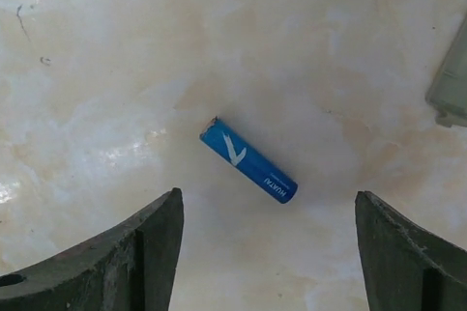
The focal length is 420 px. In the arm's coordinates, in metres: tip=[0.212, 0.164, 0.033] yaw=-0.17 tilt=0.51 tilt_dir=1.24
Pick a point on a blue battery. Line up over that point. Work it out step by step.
Blue battery: at (218, 136)
Spot straight below the gripper: (265, 180)
Error right in the image ≈ -0.017 m
Error up in the image ≈ 0.018 m
Image right, in the arm's axes = (cos(yaw), sin(yaw)) = (cos(-0.17), sin(-0.17)) = (0.986, -0.169)
Image up, in the arm's axes = (-sin(yaw), cos(yaw)) = (0.169, 0.986)
Move = error right × image right + error up × image up = -0.017 × (0.986, -0.169) + 0.018 × (0.169, 0.986) = (-0.014, 0.021) m
New position = tip + move = (0.212, 0.164) + (-0.014, 0.021) = (0.198, 0.185) m
Distance to move = √((-0.014)² + 0.021²) = 0.025 m
Already lined up (within 0.02 m)? 0.025 ≥ 0.02, so no
